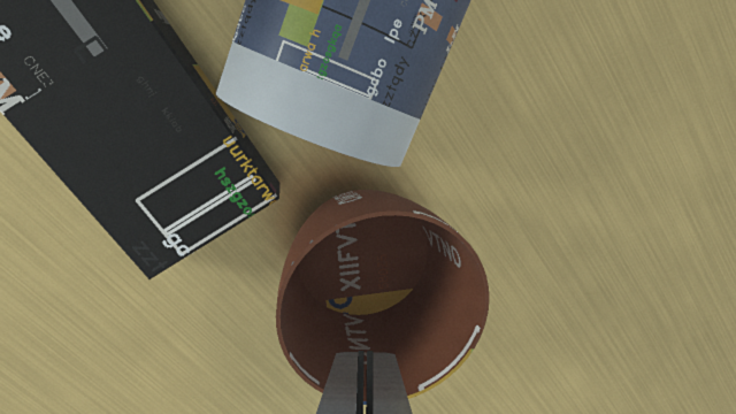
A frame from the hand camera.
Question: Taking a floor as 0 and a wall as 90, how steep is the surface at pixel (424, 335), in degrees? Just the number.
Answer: 83

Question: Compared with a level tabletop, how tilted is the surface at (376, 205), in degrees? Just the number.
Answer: 87

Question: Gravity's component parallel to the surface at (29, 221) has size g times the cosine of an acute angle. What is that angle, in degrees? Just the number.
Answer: 90

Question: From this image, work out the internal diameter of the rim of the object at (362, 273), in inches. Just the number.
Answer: 2.5

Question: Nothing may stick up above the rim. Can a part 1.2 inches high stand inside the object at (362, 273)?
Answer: Yes.

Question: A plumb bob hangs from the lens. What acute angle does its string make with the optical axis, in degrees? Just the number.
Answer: 20

